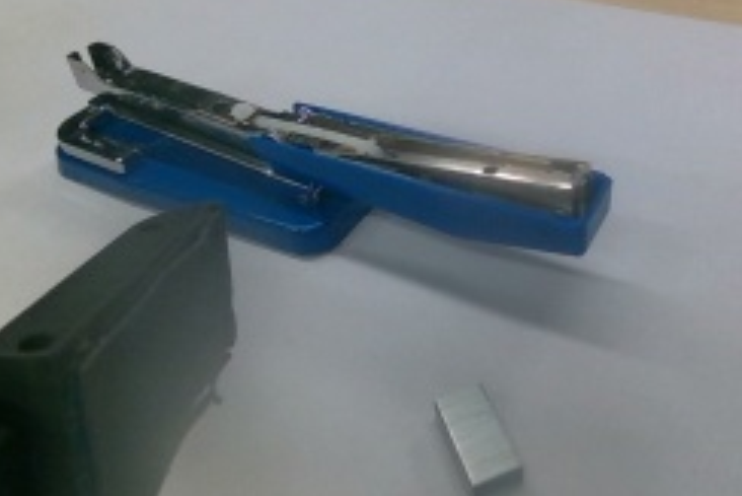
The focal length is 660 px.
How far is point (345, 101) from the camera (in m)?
0.289
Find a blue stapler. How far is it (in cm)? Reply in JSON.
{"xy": [168, 144], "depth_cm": 23.6}
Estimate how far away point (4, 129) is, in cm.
28.9
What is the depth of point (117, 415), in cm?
6.4
